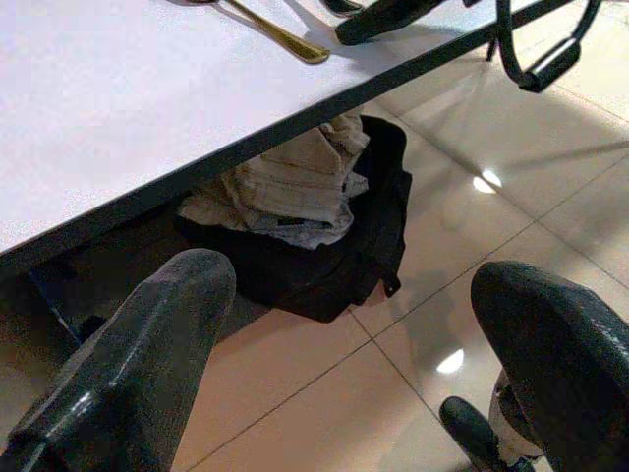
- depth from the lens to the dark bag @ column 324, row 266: 32 inches
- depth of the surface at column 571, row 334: 3 inches
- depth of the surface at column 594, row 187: 42 inches
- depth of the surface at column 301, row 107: 9 inches
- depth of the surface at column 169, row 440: 3 inches
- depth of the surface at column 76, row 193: 7 inches
